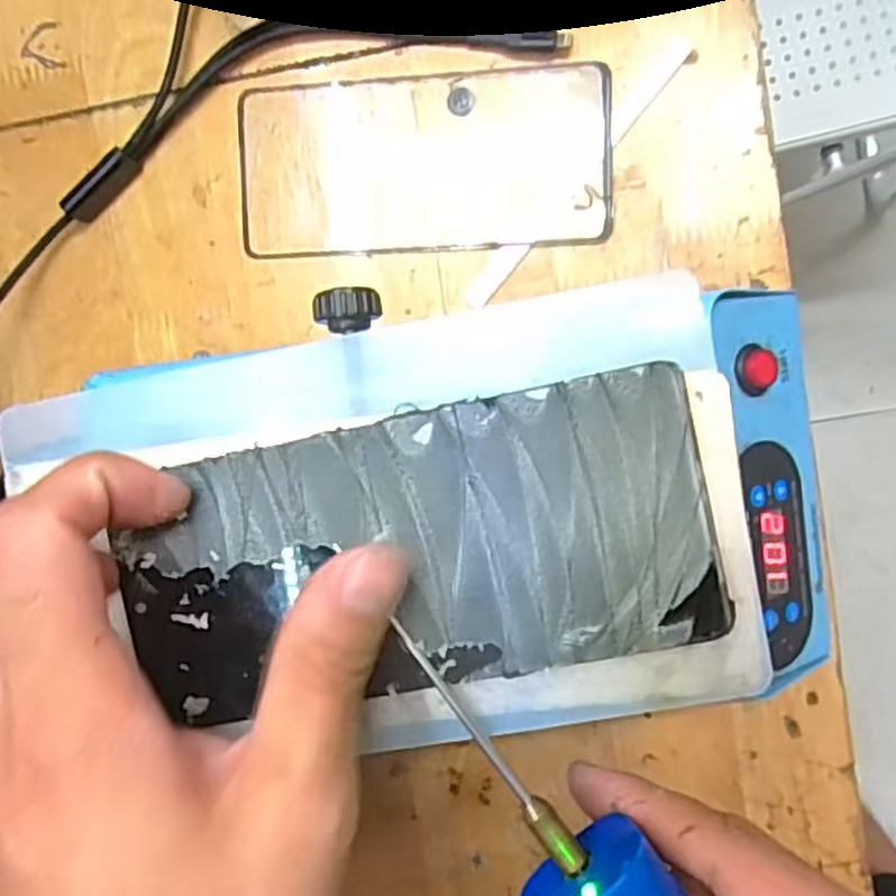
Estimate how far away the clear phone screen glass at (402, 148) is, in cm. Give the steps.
Edges: (242, 174), (610, 151)
True span ≈ 15.2 cm
Span in the image = √((610 − 242)² + (174 − 151)²) = 369 px
Focal length ≈ 780 px
Distance from the camera = focal length × true span ÷ span in the image = 780 × 15.2 ÷ 369 = 32.1 cm
